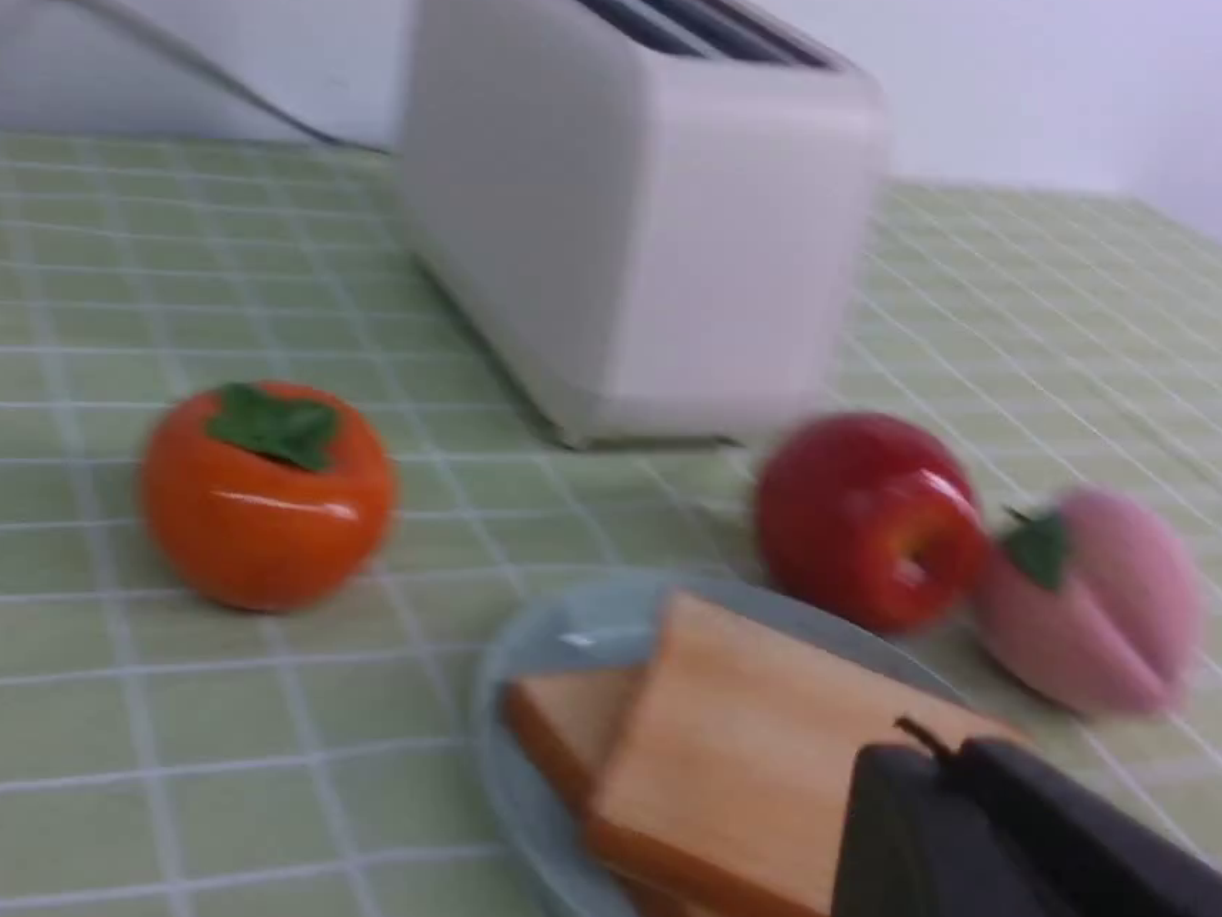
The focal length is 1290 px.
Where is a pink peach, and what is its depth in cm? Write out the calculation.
Pixel: (1095, 637)
Endpoints: (1055, 698), (1140, 505)
Apparent span = √((1140 - 1055)² + (698 - 505)²) = 211 px
Physical span ≈ 7.5 cm
Depth = focal length · physical span / apparent span = 1290 · 7.5 / 211 = 45.9 cm
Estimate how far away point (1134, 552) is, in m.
0.446
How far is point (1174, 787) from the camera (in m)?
0.464
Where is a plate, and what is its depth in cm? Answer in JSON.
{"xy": [588, 626], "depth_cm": 43.8}
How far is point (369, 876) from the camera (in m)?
0.341
